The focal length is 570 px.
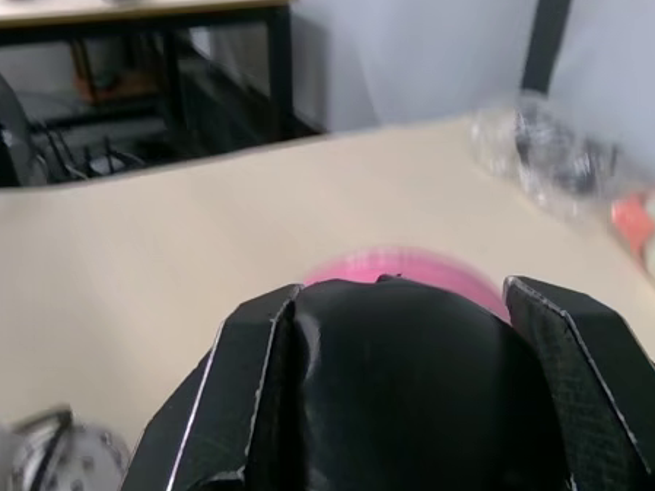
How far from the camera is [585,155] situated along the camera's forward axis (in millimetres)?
674

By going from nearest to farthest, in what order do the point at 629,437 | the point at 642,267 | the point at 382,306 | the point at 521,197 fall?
the point at 629,437 → the point at 382,306 → the point at 642,267 → the point at 521,197

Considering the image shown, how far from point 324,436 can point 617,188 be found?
69.9 centimetres

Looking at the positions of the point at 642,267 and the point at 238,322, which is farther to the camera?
the point at 642,267

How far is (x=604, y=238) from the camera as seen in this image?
2.085 feet

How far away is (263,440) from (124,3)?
4.638ft

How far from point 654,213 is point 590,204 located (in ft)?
0.272

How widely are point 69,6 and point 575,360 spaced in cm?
140.1

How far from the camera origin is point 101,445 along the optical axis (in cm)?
29.1

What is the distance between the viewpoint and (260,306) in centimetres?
8.1

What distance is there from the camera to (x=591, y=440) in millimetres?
63

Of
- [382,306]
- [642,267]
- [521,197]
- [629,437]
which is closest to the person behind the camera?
[629,437]

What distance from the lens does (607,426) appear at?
60mm

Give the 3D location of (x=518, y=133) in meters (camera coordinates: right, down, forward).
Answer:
(0.250, -0.147, 0.743)

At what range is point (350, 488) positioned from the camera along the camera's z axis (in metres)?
0.063

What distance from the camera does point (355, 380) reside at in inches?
2.79

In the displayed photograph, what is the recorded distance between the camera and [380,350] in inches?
2.93

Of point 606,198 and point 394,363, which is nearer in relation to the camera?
point 394,363

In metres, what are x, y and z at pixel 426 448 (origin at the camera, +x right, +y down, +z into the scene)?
(0.012, 0.024, 0.066)

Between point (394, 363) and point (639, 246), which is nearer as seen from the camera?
point (394, 363)

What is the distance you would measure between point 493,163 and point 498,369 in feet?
2.383

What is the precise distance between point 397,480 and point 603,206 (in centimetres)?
67.0

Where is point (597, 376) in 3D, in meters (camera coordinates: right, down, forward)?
(0.030, 0.015, 0.062)
